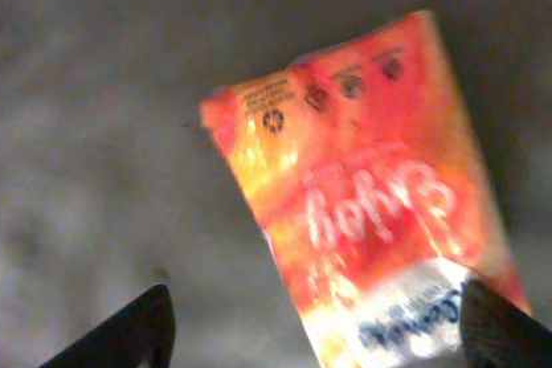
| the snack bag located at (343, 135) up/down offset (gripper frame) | 4 centimeters up. |
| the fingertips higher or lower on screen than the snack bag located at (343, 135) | Lower. |
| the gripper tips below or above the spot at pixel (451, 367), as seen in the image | Above. |
